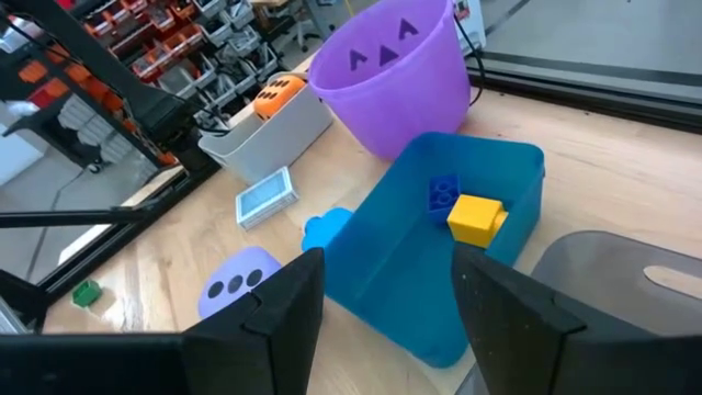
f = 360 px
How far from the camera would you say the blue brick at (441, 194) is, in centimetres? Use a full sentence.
Measured from the camera, the blue brick at (441, 194) is 34.6 centimetres away.
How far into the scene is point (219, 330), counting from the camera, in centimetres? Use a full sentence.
In this image, the depth of point (219, 330) is roughly 5.8 centimetres.
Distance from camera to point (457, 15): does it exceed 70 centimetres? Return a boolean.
false
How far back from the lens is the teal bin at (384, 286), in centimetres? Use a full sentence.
Looking through the camera, the teal bin at (384, 286) is about 32.9 centimetres away.
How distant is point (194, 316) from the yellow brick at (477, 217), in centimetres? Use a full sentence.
Between the yellow brick at (477, 217) and point (194, 316), the distance is 34.6 centimetres.
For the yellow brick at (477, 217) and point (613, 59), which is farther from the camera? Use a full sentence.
In this photo, of the yellow brick at (477, 217) and point (613, 59), the more distant one is point (613, 59).
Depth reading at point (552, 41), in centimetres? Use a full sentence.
In camera coordinates, point (552, 41) has a depth of 188.5 centimetres.
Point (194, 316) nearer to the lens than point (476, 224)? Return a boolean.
false
